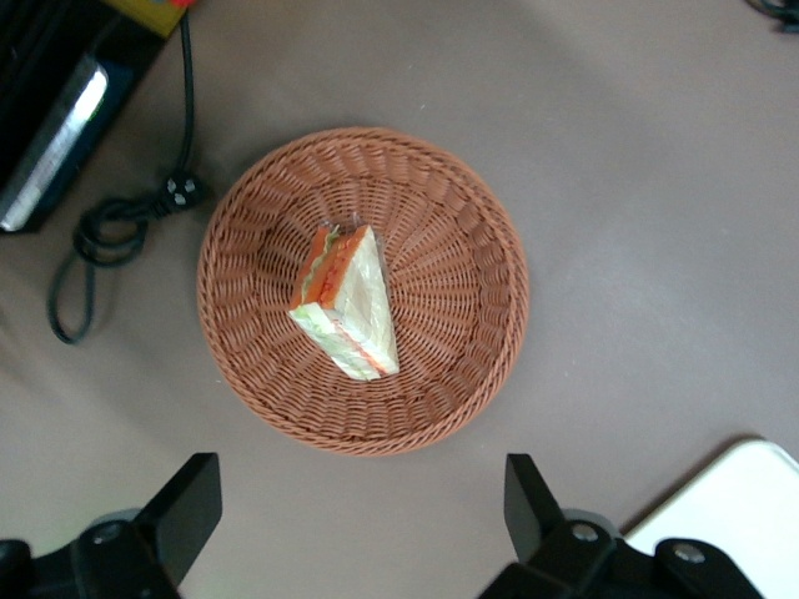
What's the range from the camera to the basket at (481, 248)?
17.1 inches
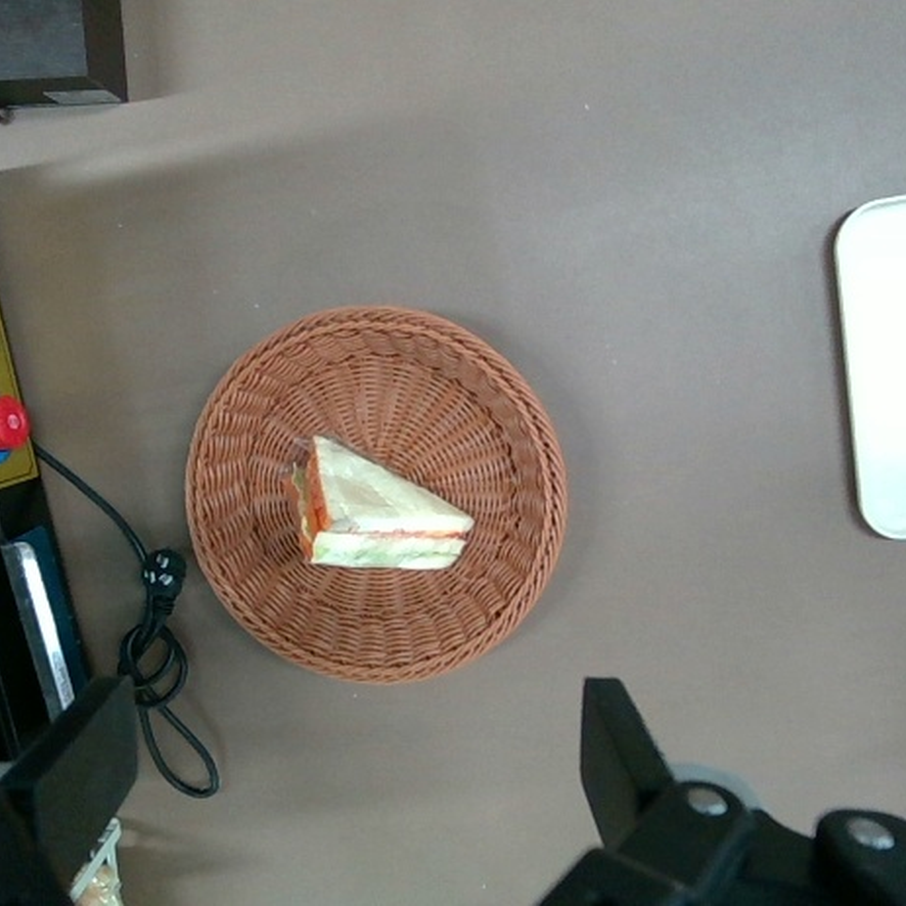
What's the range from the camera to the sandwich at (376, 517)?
20.5 inches
